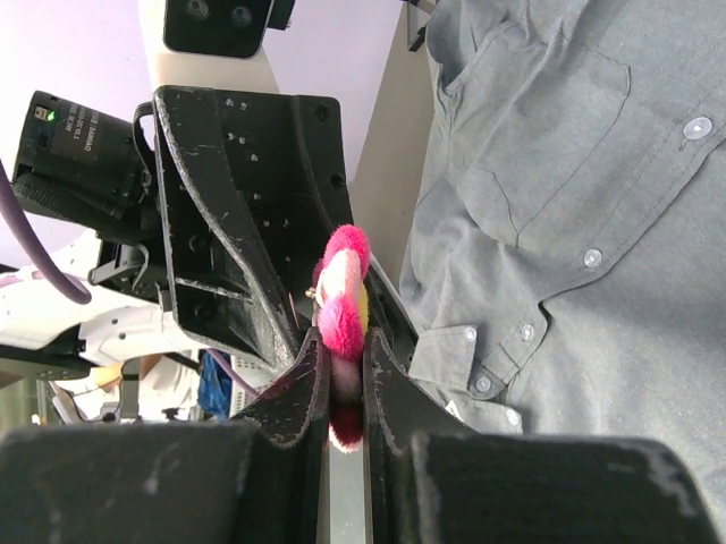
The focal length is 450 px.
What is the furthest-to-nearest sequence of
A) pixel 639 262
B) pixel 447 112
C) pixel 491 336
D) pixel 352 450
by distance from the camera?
pixel 447 112 → pixel 491 336 → pixel 639 262 → pixel 352 450

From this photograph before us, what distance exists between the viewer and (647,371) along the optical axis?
225 mm

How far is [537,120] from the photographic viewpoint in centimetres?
32.3

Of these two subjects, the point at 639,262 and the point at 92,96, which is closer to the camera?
the point at 639,262

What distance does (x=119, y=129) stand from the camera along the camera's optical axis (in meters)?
0.234

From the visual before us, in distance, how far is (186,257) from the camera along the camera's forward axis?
0.600 ft

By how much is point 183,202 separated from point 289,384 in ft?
0.378

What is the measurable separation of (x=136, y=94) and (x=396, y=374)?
0.648 metres

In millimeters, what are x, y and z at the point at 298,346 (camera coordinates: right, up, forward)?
(-21, -23, 145)

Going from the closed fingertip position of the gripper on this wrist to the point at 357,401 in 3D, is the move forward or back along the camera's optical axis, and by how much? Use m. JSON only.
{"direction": "back", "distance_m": 0.044}

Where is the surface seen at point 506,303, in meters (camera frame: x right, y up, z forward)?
(0.114, -0.022, 0.353)

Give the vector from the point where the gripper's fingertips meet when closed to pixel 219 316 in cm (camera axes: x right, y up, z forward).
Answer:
(-5.6, 0.3, 3.7)

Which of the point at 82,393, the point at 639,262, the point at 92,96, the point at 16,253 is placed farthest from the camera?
the point at 82,393

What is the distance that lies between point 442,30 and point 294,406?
0.458 m

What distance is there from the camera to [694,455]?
21.0 cm

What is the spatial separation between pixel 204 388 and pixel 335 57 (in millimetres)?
783

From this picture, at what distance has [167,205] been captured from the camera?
17.7 centimetres

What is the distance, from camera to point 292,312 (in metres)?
0.153

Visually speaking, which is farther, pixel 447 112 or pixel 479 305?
pixel 447 112

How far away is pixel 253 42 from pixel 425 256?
278mm

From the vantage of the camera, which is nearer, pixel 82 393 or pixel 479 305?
pixel 479 305

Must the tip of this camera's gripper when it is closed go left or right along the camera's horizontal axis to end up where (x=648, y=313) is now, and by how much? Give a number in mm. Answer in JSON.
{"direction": "right", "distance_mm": 154}

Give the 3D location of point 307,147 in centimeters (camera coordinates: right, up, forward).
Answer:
(-2.4, 5.5, 19.3)

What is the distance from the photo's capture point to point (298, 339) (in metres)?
0.148

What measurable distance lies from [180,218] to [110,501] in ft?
0.542

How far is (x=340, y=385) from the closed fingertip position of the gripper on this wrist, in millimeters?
54

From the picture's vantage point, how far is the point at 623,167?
0.260m
